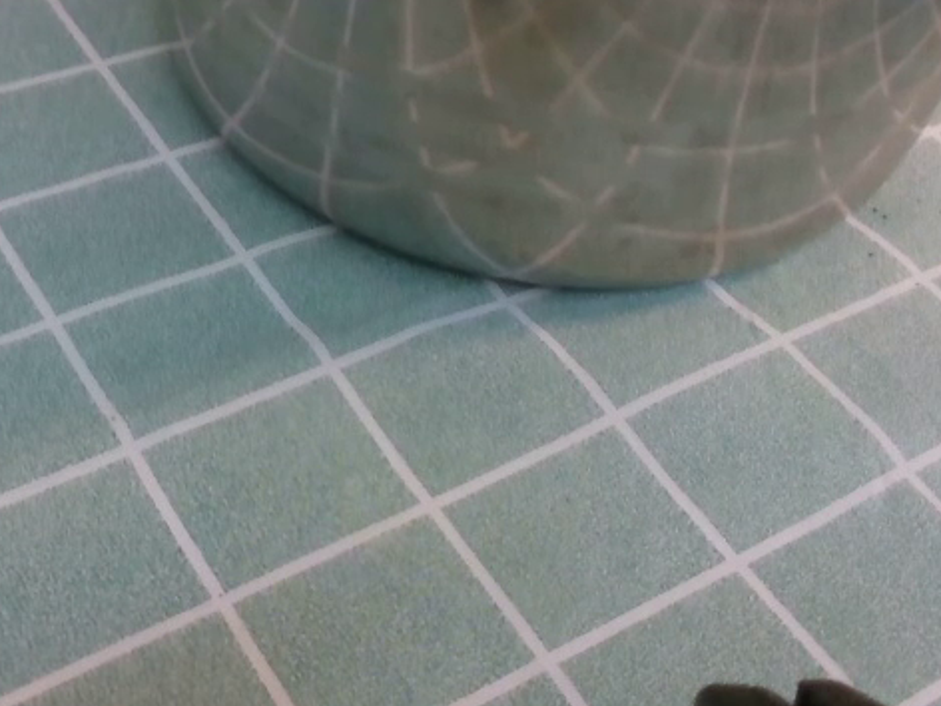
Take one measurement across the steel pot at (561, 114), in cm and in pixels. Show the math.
True size ~ 17.8 cm
Opposite edges: (218, 131), (922, 131)
Size in the image = 922 - 218 = 704 px
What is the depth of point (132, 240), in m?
0.298
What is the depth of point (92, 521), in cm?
24.8
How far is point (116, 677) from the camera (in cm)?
22.8
